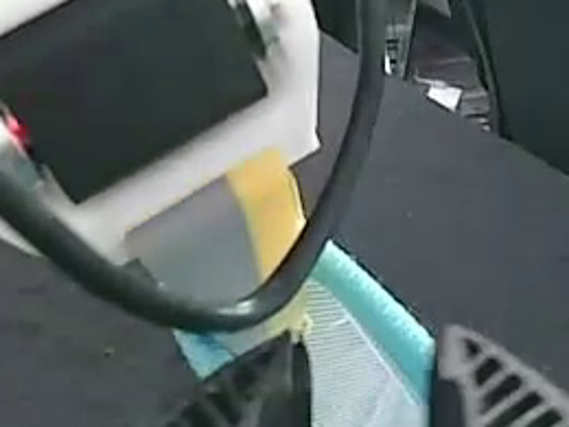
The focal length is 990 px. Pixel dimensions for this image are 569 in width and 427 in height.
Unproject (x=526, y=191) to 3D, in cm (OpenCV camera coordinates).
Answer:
(13.8, -1.2, 55.8)

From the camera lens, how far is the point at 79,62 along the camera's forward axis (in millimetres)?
122

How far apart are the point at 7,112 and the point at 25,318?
1.052 ft

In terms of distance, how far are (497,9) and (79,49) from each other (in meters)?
0.663

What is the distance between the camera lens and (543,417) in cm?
10.6

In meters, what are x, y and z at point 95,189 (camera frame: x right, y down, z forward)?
(-0.024, -0.003, 0.130)

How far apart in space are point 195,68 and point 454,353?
1.91 inches

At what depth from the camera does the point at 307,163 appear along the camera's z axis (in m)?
0.570

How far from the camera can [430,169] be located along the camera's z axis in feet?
1.880

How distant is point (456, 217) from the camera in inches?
20.71

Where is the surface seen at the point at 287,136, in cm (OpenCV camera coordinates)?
(0.0, -1.1, 13.8)

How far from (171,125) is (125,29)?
0.047ft

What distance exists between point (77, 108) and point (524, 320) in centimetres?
36.1

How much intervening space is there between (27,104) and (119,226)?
0.021 m

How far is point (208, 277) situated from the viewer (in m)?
0.149

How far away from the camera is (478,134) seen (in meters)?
0.616

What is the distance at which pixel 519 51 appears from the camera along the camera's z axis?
0.748 m

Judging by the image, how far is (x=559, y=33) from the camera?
0.696 meters
